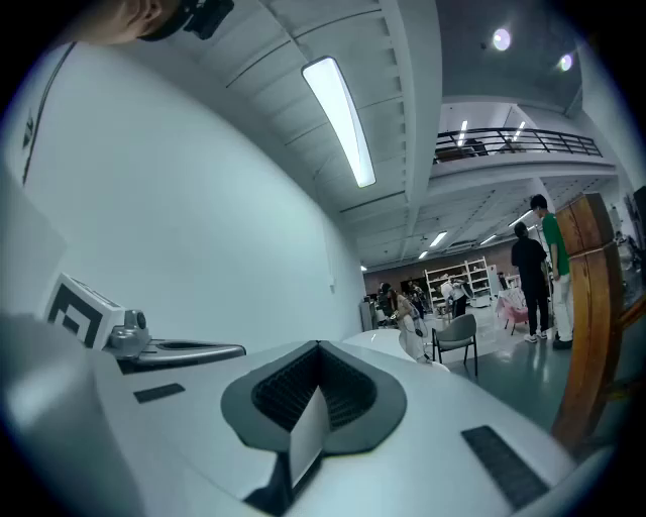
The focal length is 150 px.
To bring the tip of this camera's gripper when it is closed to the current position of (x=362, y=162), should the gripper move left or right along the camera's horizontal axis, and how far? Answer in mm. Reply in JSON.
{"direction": "right", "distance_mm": 380}

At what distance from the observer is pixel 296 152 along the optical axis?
131.2 cm

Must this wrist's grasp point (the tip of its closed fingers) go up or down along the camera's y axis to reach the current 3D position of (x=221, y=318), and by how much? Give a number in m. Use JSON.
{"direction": "down", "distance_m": 0.134}

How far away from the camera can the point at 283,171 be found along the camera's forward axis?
3.541 feet

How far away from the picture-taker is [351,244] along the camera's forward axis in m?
2.78

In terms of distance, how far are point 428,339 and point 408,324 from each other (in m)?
1.51

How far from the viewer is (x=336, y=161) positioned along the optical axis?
4.826 feet

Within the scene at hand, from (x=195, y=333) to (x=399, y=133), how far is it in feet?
6.82

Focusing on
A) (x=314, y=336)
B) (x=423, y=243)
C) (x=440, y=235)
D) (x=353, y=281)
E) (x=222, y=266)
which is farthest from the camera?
(x=423, y=243)

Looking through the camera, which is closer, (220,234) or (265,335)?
(220,234)

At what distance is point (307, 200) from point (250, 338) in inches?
48.79

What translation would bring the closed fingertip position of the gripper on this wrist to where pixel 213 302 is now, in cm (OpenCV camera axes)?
(-36.5, 7.3, 36.6)

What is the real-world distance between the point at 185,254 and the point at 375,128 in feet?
5.67

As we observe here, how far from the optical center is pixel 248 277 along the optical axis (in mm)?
640

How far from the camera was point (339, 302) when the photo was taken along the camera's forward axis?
1.57 metres

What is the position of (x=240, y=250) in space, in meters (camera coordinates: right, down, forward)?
(-0.341, -0.069, 0.626)

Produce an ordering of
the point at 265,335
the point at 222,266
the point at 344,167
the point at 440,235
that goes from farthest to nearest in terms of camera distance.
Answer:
the point at 440,235 > the point at 344,167 > the point at 265,335 > the point at 222,266

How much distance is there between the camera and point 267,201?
2.802 feet

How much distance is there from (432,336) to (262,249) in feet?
6.63

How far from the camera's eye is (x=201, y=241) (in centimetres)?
46.9

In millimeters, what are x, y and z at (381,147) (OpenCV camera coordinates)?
(657, -1257, 1317)

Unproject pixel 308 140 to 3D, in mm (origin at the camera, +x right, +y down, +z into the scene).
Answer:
(-98, -1177, 1194)

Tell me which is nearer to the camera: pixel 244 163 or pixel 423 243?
pixel 244 163

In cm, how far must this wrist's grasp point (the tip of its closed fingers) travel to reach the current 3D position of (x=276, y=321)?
68.6

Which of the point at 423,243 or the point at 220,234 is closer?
the point at 220,234

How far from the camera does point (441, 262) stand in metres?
4.60

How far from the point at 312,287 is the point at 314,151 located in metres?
1.32
